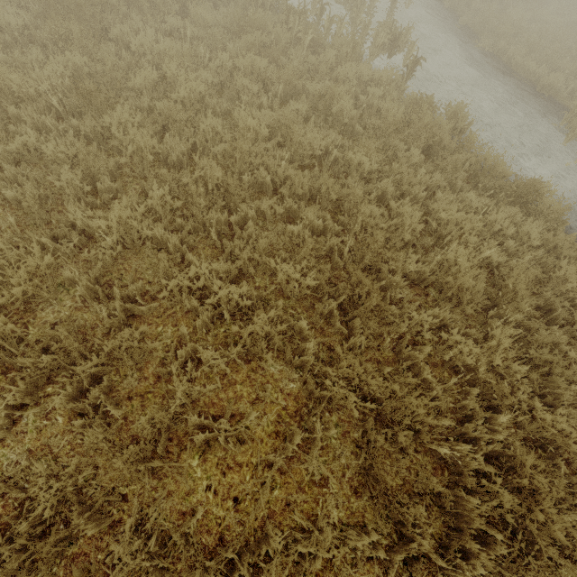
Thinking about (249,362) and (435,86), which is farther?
(435,86)

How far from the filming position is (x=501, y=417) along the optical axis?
318 cm

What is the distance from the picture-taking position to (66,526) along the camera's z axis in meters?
2.38

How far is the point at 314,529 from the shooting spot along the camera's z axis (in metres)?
2.45

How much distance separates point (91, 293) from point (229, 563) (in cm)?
298

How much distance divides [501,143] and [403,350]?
707cm

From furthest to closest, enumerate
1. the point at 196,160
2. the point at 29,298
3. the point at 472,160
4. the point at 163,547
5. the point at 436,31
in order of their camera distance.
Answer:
the point at 436,31
the point at 472,160
the point at 196,160
the point at 29,298
the point at 163,547

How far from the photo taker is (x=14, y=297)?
8.51 ft

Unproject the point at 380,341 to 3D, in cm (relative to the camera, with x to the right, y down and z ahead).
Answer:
(121, 69, 377)

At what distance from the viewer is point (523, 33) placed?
10914 millimetres

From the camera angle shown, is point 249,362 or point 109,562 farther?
point 249,362

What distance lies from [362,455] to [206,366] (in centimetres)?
174

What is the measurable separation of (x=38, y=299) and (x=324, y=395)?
3184 mm

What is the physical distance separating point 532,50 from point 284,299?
44.4ft

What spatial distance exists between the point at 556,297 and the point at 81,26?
9.07 m

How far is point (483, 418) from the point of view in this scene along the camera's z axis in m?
3.20

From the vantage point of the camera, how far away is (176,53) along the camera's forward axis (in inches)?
205

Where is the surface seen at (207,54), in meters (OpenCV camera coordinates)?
(-1.65, -4.78, 5.89)

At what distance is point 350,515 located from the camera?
2.78 m

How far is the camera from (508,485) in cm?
288

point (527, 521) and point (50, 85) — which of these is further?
point (50, 85)

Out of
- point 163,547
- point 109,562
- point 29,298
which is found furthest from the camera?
point 29,298

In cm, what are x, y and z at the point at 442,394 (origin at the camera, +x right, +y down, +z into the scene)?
(183, 126, 344)
